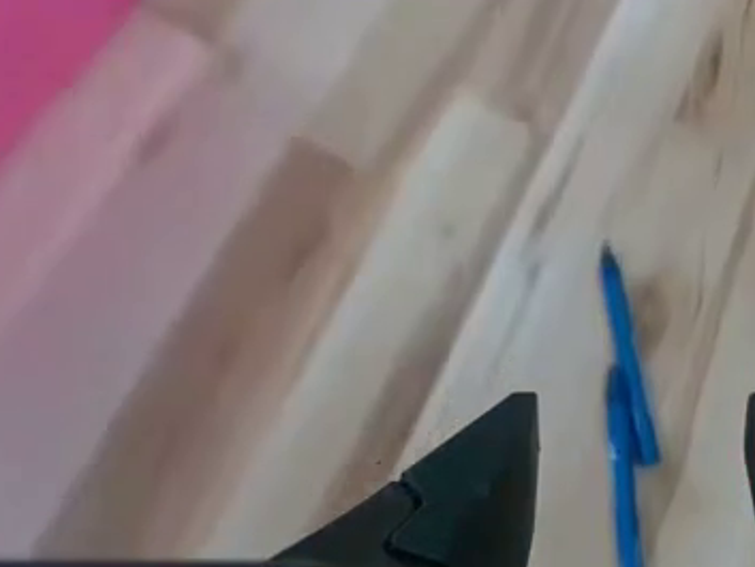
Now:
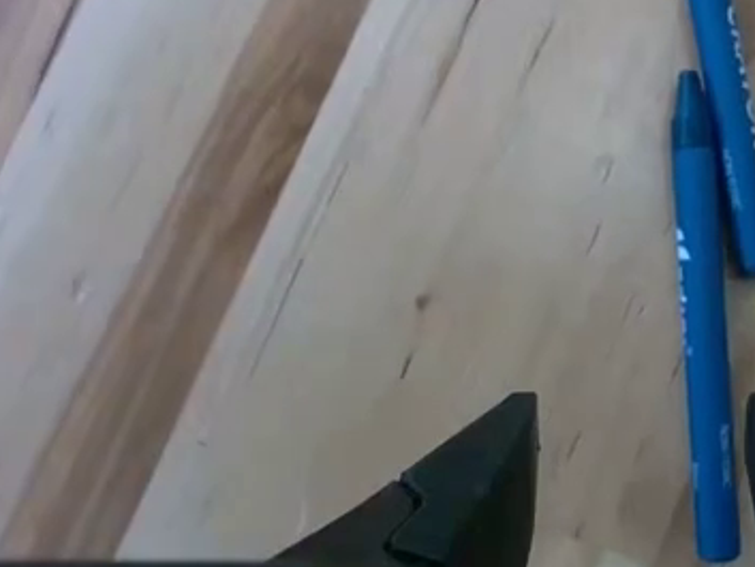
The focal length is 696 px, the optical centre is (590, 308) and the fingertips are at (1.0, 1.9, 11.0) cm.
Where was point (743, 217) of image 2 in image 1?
[642, 436]
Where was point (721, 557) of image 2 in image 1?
out of view
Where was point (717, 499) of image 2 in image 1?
out of view
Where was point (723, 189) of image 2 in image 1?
[632, 423]
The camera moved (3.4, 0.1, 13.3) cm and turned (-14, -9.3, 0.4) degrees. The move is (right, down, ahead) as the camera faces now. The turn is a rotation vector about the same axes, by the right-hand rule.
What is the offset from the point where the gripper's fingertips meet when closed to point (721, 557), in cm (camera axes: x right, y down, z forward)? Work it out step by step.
In image 1: out of view, so can't triangulate
Estimated depth ≈ 12.4 cm
Right of the camera = (x − centre x) × depth / focal length = (721 − 590) × 12.4 / 696 = 2.3 cm
Down from the camera = (y − centre y) × depth / focal length = (557 − 308) × 12.4 / 696 = 4.4 cm
From the fingertips = (right, down, depth) − fingertips = (2.3, 4.4, 12.4) − (1.0, 1.9, 11.0) = (1.3, 2.5, 1.4) cm
Is that point where the fingertips would close? no
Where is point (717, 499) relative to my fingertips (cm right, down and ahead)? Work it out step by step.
In image 1: out of view, so can't triangulate
Estimated depth ≈ 12.5 cm
Right of the camera = (x − centre x) × depth / focal length = (717 − 590) × 12.5 / 696 = 2.3 cm
Down from the camera = (y − centre y) × depth / focal length = (499 − 308) × 12.5 / 696 = 3.4 cm
From the fingertips = (right, down, depth) − fingertips = (2.3, 3.4, 12.5) − (1.0, 1.9, 11.0) = (1.3, 1.5, 1.5) cm
Is that point where the fingertips would close? no
